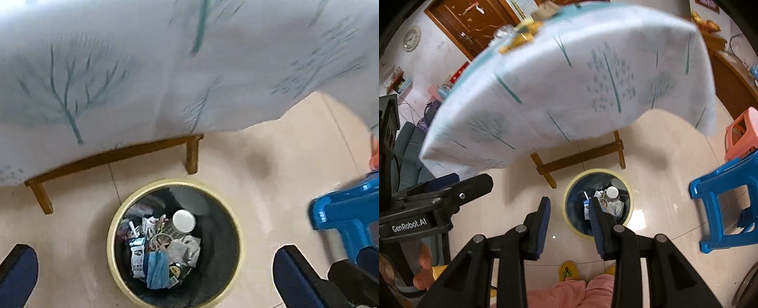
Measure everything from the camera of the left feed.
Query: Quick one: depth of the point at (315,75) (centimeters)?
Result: 26.7 centimeters.
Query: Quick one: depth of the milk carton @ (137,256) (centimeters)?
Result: 59.6 centimeters.
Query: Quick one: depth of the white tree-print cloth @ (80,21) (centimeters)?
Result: 12.4 centimeters.
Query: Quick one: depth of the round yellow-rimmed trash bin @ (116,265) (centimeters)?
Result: 44.8 centimeters.
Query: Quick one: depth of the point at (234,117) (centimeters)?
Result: 30.3 centimeters.
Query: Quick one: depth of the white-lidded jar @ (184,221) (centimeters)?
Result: 64.1 centimeters.
